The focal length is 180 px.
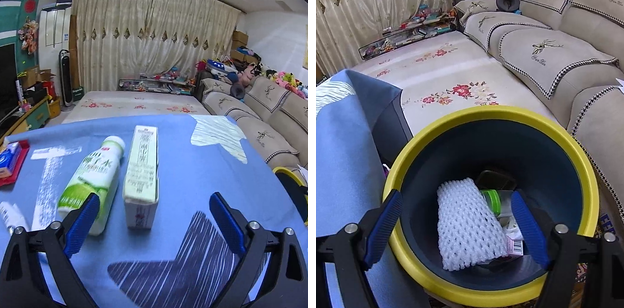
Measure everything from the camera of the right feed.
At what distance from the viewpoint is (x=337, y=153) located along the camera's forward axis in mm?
165

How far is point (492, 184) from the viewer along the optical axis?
0.32 metres

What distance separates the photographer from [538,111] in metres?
0.87

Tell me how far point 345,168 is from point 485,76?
112.5cm

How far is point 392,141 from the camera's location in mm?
413

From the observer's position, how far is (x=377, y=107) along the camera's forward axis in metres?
0.34

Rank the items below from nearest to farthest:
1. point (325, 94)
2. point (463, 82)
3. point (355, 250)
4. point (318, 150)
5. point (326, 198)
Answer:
1. point (355, 250)
2. point (326, 198)
3. point (318, 150)
4. point (325, 94)
5. point (463, 82)

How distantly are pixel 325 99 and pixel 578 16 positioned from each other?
1.47 meters

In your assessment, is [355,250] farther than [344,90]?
No

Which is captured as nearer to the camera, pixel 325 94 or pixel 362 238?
pixel 362 238

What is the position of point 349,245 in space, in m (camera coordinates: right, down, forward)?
(-0.049, 0.039, 0.056)

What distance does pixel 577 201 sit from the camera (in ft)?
0.59

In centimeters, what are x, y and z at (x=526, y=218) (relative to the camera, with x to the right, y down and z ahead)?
(3.1, 3.5, 9.2)

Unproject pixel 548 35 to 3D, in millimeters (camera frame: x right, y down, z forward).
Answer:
(497, -706, 848)

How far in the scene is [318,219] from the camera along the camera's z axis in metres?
0.12

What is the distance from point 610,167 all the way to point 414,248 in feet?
2.11

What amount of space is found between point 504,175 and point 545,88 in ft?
2.09

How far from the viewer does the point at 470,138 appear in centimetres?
25.5

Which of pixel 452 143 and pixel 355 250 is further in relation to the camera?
pixel 452 143

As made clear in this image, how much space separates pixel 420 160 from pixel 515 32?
1105 millimetres

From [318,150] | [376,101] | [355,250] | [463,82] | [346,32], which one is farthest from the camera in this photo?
[346,32]

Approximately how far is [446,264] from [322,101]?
30.8 cm

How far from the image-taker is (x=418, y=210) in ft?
0.74
